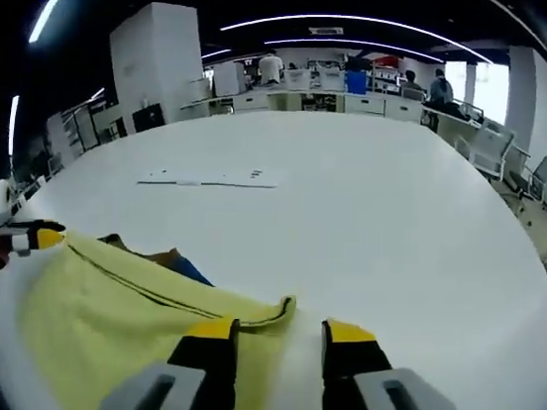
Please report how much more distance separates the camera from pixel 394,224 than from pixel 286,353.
9.2 cm
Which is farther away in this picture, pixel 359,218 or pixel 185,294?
pixel 359,218
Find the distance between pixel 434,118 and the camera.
204.4 cm
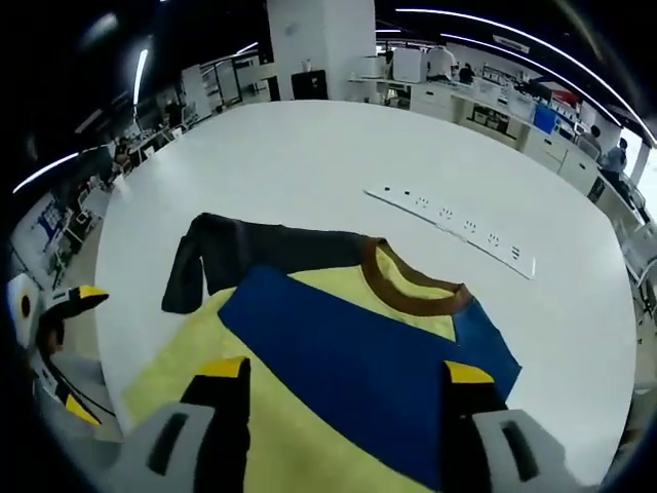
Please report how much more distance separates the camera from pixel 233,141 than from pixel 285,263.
34.3 cm
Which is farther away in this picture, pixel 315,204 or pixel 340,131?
pixel 340,131
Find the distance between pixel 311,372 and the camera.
17.7 cm
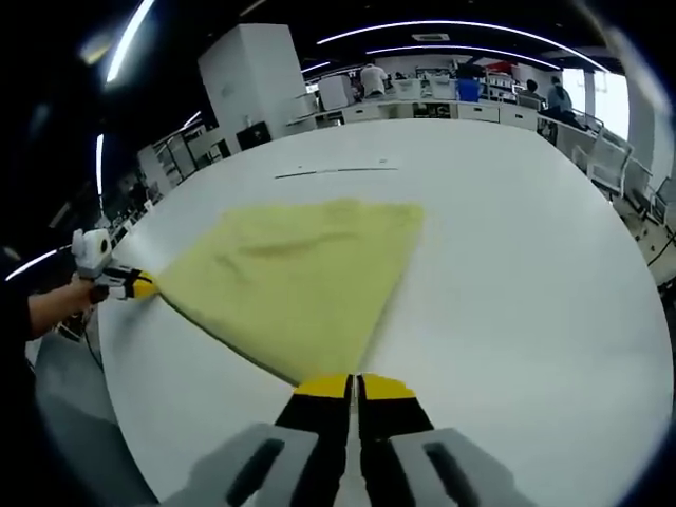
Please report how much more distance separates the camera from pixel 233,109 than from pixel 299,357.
192.4 cm
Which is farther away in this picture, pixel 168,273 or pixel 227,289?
pixel 168,273
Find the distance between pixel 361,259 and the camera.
20.6 cm
